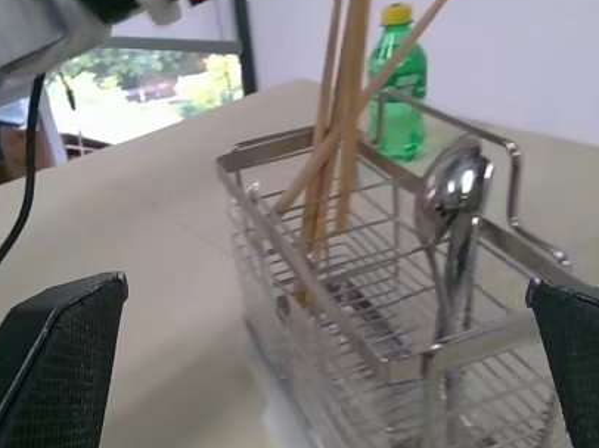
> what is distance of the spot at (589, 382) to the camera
Around 9 cm
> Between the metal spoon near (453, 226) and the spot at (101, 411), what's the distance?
Around 18 cm
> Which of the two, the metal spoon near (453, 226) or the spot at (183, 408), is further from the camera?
The spot at (183, 408)
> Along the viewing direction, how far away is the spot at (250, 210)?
Around 29 cm
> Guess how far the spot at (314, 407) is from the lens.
Around 31 cm
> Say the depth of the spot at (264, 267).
Around 33 cm
